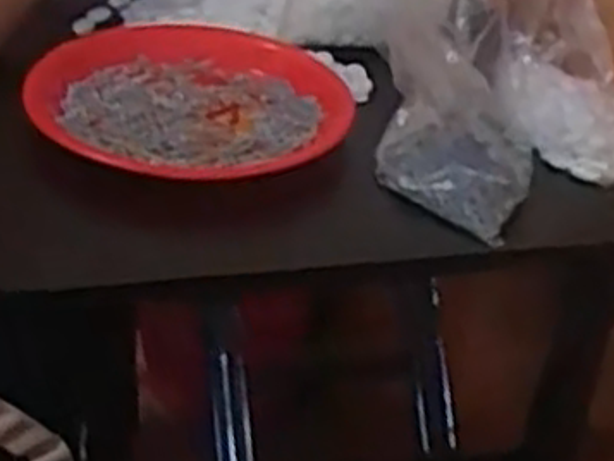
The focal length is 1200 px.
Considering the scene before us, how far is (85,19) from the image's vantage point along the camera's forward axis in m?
1.049

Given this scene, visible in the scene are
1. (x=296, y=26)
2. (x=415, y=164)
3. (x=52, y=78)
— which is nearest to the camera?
(x=415, y=164)

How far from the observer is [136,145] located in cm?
86.2

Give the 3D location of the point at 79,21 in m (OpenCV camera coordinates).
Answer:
(-0.198, -0.182, 1.047)

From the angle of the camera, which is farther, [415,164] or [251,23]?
[251,23]

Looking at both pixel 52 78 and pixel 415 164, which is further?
pixel 52 78

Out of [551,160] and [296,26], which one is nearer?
[551,160]

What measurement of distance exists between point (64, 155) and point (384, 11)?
0.991 feet

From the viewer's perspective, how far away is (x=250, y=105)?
94.5 cm

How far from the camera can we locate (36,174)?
2.823ft

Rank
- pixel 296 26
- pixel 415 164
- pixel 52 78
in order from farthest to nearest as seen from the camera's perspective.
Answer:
1. pixel 296 26
2. pixel 52 78
3. pixel 415 164

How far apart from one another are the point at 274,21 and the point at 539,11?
24.3cm

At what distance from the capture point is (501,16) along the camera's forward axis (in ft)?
2.881

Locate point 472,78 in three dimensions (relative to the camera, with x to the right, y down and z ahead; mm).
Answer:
(116, -107, 852)

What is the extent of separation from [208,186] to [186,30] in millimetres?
252

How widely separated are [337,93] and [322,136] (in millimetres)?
65

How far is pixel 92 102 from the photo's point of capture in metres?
0.911

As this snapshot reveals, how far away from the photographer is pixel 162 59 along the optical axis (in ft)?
3.247

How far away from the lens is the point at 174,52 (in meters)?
1.002

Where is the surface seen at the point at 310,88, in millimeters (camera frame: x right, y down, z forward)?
(3, -112, 950)

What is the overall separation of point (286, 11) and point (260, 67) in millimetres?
67

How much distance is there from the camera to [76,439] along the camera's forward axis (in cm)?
95.7

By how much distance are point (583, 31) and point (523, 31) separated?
0.181 ft
